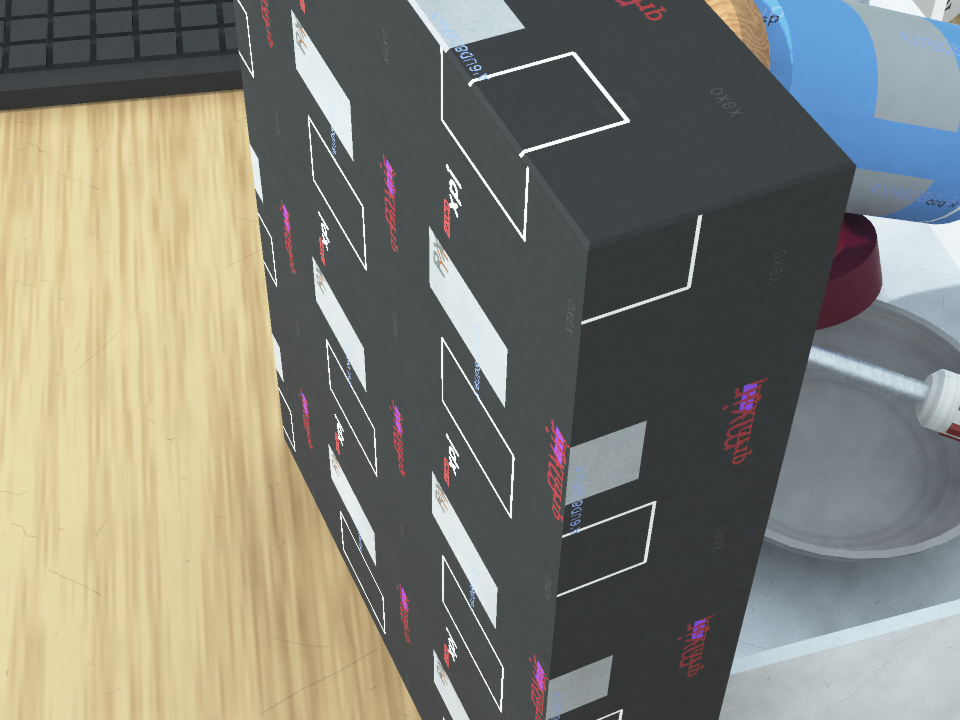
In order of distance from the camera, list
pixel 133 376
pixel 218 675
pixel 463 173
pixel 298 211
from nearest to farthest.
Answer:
pixel 463 173
pixel 298 211
pixel 218 675
pixel 133 376

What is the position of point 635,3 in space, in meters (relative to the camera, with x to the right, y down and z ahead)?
(0.030, -0.068, 0.310)

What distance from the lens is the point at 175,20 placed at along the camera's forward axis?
0.739 metres

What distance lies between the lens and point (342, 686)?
20.68 inches

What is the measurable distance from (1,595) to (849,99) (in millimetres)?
327

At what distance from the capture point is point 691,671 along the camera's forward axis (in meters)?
0.395

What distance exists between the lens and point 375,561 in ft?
1.664

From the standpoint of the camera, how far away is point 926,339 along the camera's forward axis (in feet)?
1.947

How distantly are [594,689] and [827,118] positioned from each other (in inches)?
8.97

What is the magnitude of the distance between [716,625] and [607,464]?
3.46 inches

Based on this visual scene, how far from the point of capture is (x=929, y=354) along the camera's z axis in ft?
1.947

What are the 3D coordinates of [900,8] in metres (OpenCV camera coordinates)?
(0.171, -0.143, 0.657)

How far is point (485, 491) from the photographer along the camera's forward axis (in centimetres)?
36.6

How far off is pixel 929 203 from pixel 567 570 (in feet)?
0.957

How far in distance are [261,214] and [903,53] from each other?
22.0cm

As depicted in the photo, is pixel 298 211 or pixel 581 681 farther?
pixel 298 211

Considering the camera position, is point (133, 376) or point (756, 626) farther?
point (133, 376)

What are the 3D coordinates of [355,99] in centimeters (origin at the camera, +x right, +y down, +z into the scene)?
(-2.8, -5.9, 36.6)

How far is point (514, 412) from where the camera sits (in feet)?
1.077

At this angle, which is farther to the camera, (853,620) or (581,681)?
(853,620)

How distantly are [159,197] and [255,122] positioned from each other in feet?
0.722

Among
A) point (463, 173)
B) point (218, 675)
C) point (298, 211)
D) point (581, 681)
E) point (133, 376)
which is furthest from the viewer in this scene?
point (133, 376)

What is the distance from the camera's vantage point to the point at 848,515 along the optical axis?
0.566m
